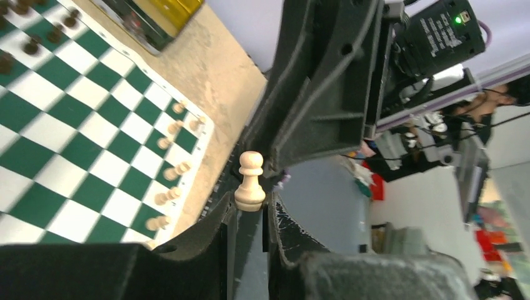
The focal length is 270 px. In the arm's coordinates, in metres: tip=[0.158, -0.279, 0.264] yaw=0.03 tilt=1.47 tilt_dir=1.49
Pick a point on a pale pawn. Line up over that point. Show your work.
Pale pawn: pixel (249, 195)
Spot straight below the gripper: (91, 262)
Error right in the picture ≈ -0.017 m, after correcting for the viewing angle (in raw pixels, the point is right of the landing spot)
Error up in the picture ≈ -0.008 m, after correcting for the viewing angle (in raw pixels, the point is above the landing spot)
Picture right, in the arm's axes = (cos(yaw), sin(yaw)) = (cos(0.03), sin(0.03)) = (1.000, 0.030)
Picture up, in the arm's axes = (-sin(yaw), cos(yaw)) = (-0.030, 1.000)
Move = error right * picture right + error up * picture up = -0.017 * (1.000, 0.030) + (-0.008) * (-0.030, 1.000) = (-0.017, -0.009) m
Target = tip + move = (0.158, -0.279) + (-0.017, -0.009) = (0.141, -0.288) m
Length of the move = sqrt((-0.017)^2 + (-0.009)^2) = 0.019 m
Lined up to begin with (within 0.02 m)? 0.019 < 0.02, so yes
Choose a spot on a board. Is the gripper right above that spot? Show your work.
Board: pixel (87, 101)
Spot straight below the gripper: (91, 262)
Error right in the picture ≈ -0.073 m
Error up in the picture ≈ 0.184 m
Picture right, in the arm's axes = (cos(yaw), sin(yaw)) = (cos(0.03), sin(0.03)) = (1.000, 0.030)
Picture up, in the arm's axes = (-sin(yaw), cos(yaw)) = (-0.030, 1.000)
Move = error right * picture right + error up * picture up = -0.073 * (1.000, 0.030) + 0.184 * (-0.030, 1.000) = (-0.079, 0.182) m
Target = tip + move = (0.158, -0.279) + (-0.079, 0.182) = (0.079, -0.097) m
Length of the move = sqrt((-0.079)^2 + 0.182^2) = 0.198 m
Lined up (within 0.02 m)? 0.198 >= 0.02, so no
